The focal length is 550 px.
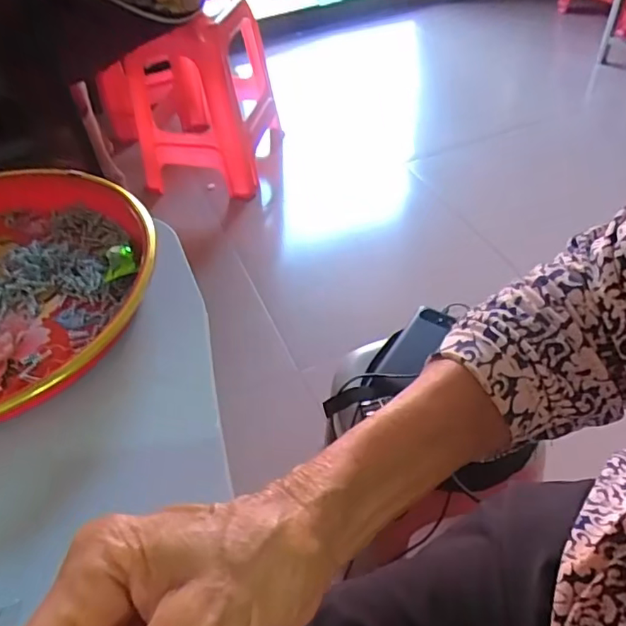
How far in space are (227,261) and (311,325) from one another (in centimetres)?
49.3

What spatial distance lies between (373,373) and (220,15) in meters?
1.447

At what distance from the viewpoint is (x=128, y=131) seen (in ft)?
6.814

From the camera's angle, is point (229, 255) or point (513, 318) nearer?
point (513, 318)

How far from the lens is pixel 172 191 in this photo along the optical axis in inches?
71.07

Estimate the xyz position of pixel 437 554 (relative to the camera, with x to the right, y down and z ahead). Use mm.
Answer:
(87, 169, 386)

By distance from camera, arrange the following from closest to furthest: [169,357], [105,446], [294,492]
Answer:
[294,492]
[105,446]
[169,357]

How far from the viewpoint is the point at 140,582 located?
0.586 feet

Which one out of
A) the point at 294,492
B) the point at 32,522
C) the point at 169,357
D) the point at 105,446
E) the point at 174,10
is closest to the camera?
the point at 294,492

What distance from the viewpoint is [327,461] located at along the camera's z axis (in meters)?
0.221

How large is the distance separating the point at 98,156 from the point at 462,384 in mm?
1808

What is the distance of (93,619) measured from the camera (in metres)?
0.175

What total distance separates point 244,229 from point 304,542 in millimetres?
1592

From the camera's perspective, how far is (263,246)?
1.794 metres

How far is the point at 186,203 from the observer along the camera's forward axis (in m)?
1.840

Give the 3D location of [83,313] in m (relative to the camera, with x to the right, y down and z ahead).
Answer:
(-0.144, 0.000, 0.349)

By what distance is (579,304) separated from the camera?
11.59 inches

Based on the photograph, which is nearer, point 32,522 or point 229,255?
point 32,522

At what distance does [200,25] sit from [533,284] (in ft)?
4.774

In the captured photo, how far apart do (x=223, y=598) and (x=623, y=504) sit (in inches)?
11.95

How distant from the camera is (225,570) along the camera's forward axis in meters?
0.174

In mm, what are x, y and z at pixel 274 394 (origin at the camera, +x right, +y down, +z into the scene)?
(-89, 189, 1279)

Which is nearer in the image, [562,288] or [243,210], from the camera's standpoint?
[562,288]
